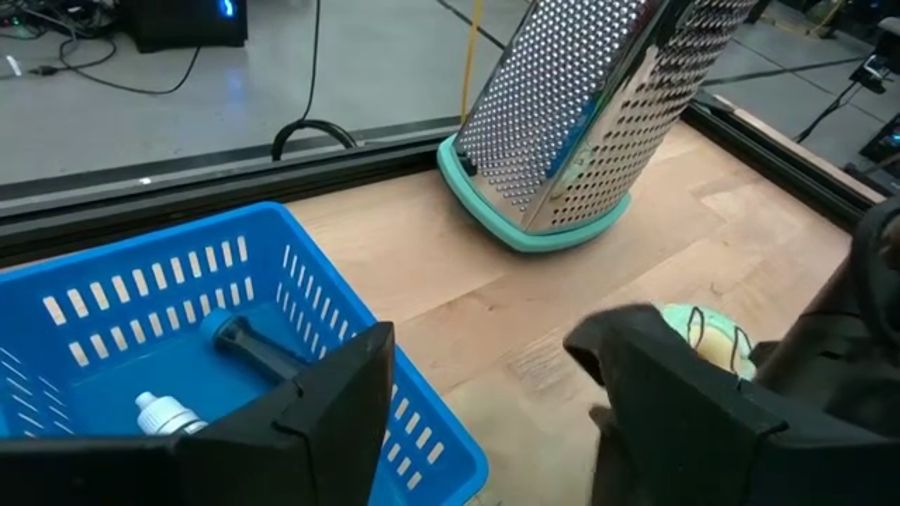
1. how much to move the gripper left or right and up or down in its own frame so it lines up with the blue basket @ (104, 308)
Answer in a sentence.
To line the gripper up with the blue basket @ (104, 308) in its own frame, it should move 6.0 inches left and 1.0 inches down.
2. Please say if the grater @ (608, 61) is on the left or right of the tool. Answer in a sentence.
To line up with the grater, the gripper must shift right.
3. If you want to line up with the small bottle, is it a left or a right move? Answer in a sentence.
Relative to the end effector, the small bottle falls on the left.
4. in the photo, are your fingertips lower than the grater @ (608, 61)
Yes.
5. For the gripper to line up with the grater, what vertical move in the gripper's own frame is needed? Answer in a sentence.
In the gripper frame, the vertical correction needed to align with the grater is 2.8 inches up.
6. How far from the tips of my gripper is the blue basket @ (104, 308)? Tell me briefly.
Distance from the fingertips to the blue basket: 6.7 inches.
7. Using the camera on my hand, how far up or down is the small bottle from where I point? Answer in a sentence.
On the wrist cam picture, the small bottle is away from where the fingers aim, vertically, by 2.4 inches down.
